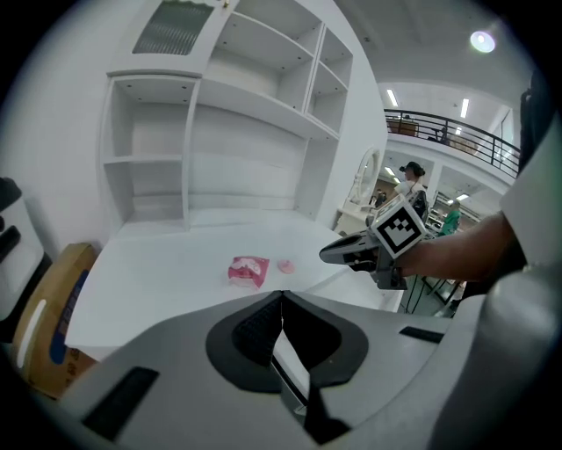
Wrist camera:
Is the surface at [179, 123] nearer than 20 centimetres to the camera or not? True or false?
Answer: false
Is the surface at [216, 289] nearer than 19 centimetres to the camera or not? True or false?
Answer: false
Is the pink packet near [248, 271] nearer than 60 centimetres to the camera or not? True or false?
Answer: true
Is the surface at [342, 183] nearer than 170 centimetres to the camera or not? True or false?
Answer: true
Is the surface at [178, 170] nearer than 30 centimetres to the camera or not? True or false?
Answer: false
